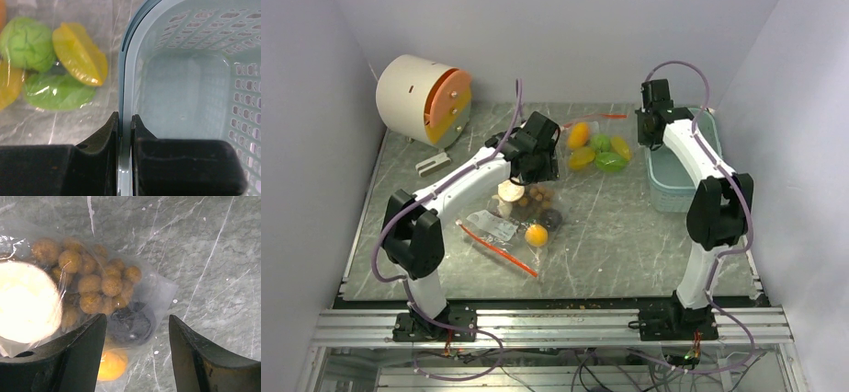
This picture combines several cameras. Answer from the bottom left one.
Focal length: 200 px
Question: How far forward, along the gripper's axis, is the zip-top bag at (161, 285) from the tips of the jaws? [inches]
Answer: 4.9 in

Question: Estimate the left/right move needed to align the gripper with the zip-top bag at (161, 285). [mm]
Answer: Right 22 mm

